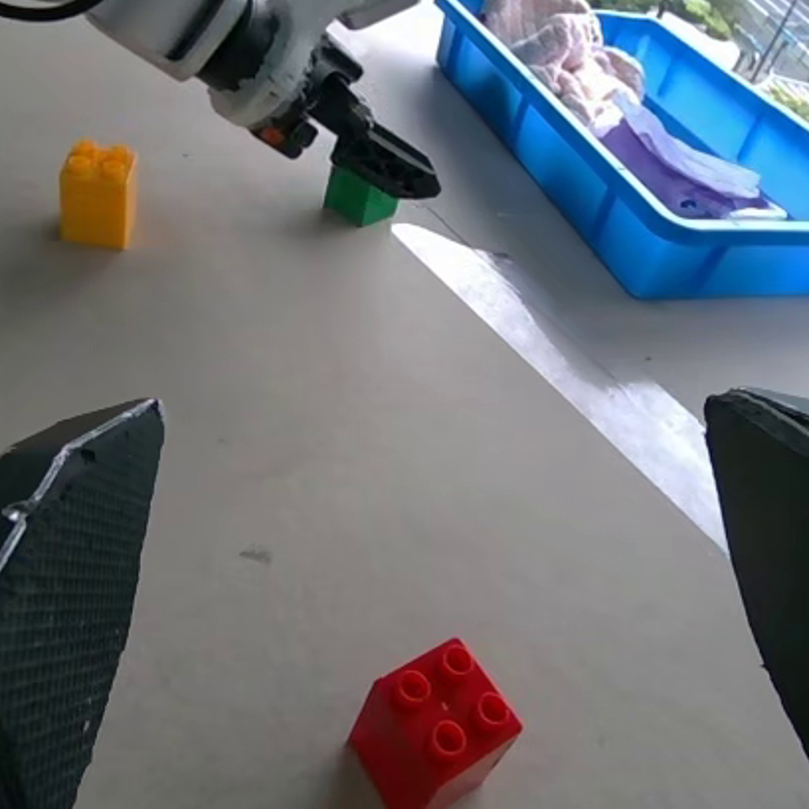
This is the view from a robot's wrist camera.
Does the yellow cube at pixel column 97, row 177 measure wider than 2 cm across?
yes

